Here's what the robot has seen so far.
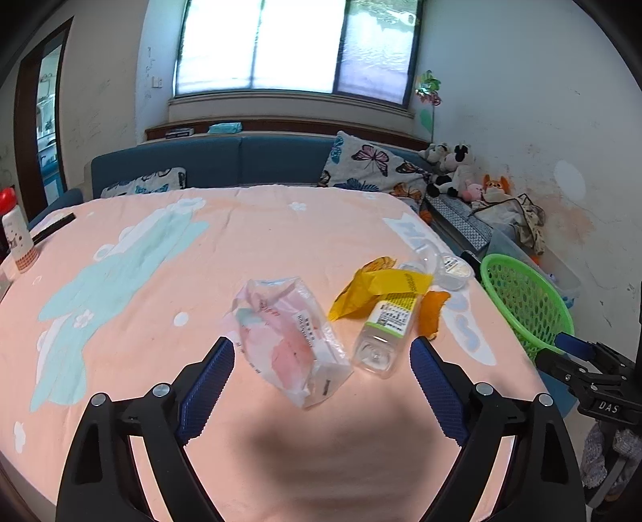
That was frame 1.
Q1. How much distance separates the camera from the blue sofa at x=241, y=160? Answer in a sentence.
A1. I'd say 1.171 m.

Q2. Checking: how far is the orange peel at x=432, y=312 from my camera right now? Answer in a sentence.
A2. I'd say 0.231 m.

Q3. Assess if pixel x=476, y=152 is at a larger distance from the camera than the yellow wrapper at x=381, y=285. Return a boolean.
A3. True

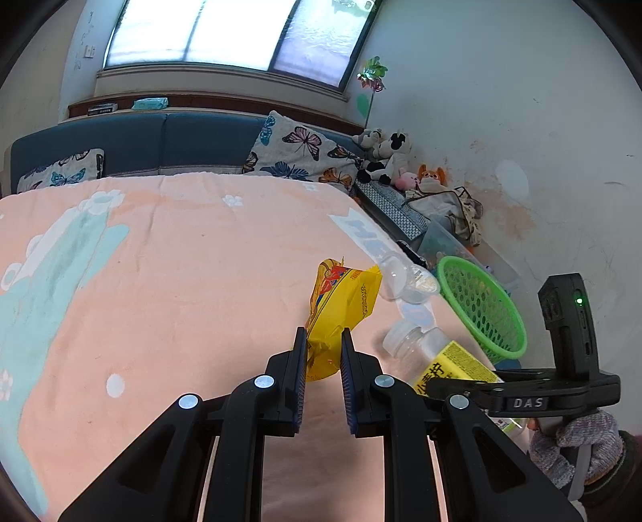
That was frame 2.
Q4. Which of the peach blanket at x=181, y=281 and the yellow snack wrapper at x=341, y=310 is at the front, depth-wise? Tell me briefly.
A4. The yellow snack wrapper, by the look of it.

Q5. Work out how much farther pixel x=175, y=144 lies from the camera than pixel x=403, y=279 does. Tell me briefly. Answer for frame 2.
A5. Close to 0.585 m.

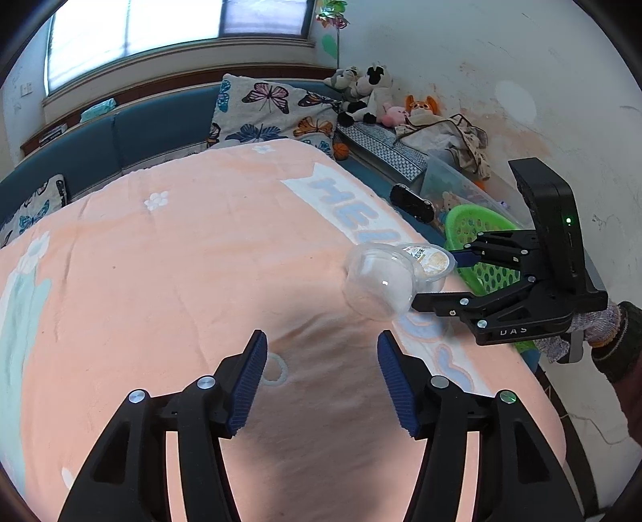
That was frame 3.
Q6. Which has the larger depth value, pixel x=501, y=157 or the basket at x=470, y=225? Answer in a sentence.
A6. Pixel x=501, y=157 is more distant.

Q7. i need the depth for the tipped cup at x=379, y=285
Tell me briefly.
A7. About 0.188 m from the camera.

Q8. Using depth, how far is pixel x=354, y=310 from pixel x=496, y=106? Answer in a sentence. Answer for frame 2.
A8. They're about 1.341 m apart.

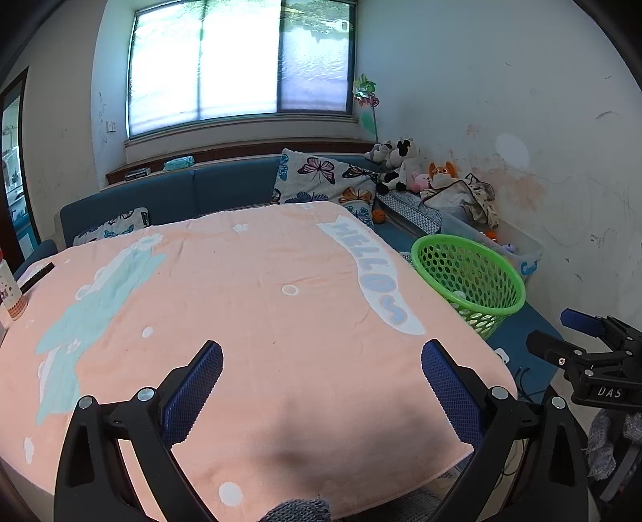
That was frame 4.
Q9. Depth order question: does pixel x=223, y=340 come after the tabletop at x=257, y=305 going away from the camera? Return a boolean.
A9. False

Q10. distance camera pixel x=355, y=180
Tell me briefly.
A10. 1.348 m or so.

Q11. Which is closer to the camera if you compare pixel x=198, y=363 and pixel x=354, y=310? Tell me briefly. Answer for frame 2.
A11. Pixel x=354, y=310, I think.

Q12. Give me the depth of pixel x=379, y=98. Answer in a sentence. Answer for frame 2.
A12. Its depth is about 1.412 m.

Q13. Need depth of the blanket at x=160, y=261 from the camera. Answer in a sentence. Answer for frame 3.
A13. The camera is 0.213 m from the blanket at x=160, y=261.

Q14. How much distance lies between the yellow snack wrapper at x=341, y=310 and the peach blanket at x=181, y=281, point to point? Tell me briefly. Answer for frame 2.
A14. Just about 0.200 m.

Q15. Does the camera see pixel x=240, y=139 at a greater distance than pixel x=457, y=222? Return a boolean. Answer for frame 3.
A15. True

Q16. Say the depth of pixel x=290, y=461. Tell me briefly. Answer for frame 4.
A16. About 0.170 m from the camera.

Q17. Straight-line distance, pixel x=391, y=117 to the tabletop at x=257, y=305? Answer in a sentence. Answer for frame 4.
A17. It comes to 1.718 m.

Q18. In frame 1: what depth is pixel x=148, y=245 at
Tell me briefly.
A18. Approximately 0.349 m.

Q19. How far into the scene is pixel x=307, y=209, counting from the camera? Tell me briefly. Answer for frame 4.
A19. 0.675 m from the camera.

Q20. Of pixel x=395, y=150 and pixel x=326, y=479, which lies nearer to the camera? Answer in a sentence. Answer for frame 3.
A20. Pixel x=326, y=479 is closer.

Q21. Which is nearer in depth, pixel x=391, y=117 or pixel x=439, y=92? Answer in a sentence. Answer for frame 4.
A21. Pixel x=439, y=92 is the nearer one.

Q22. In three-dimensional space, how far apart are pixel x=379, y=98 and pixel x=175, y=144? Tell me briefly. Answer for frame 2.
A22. ~1.380 m

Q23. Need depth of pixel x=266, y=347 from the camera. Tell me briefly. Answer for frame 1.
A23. 0.190 m or so.

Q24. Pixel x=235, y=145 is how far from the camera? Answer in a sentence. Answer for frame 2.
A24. It's roughly 1.030 m from the lens.

